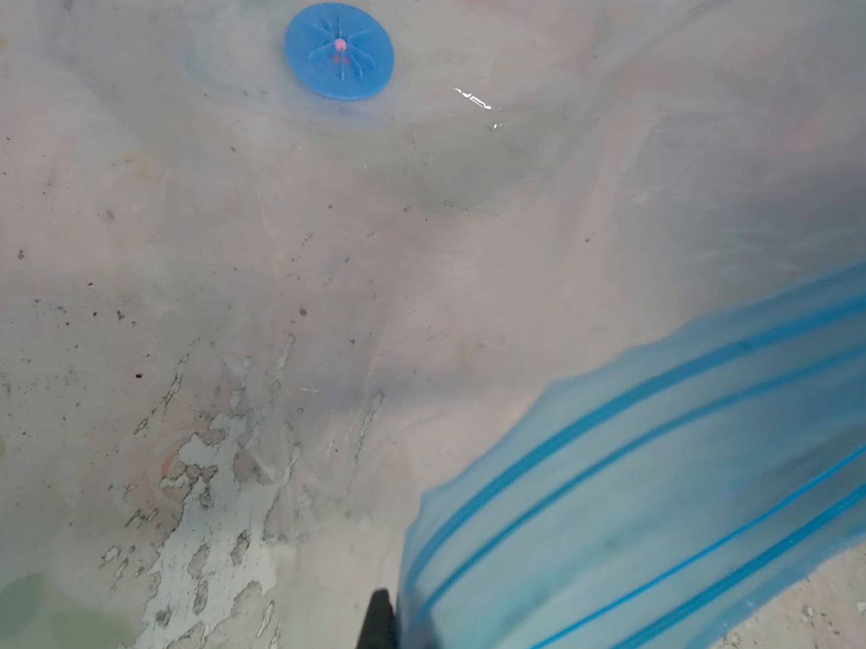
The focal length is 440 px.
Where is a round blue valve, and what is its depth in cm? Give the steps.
Location: (339, 49)
Edge pixels: (285, 51), (393, 51)
Apparent span = 393 − 285 = 108 px
Real span ≈ 5.4 cm
Depth = focal length × real span ÷ apparent span = 440 × 5.4 ÷ 108 = 22.0 cm
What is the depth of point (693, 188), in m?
0.240
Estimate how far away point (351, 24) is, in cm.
22.4
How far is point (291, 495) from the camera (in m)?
0.179
